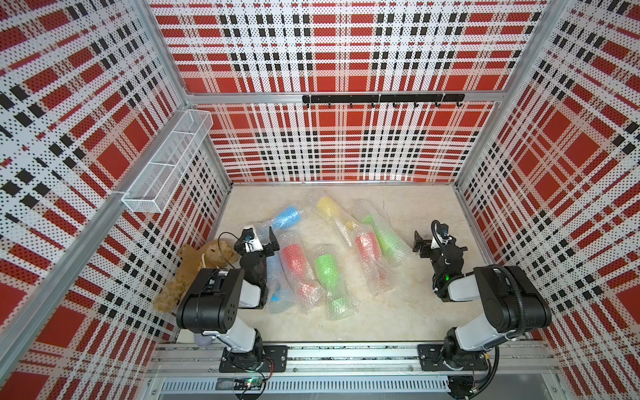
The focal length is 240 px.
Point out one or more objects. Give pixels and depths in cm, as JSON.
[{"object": "aluminium base rail", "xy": [314, 369], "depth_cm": 74.4}]
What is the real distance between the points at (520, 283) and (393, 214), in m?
0.642
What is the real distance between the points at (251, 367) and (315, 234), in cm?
51.3
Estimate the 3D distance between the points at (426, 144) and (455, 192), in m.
0.301
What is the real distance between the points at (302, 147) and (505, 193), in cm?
85.9
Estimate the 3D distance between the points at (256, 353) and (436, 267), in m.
0.591
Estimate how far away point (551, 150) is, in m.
0.749
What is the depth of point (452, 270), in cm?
72.0
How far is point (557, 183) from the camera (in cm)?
72.4
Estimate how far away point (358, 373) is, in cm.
74.0
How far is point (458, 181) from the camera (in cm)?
124.4
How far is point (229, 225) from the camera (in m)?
1.086
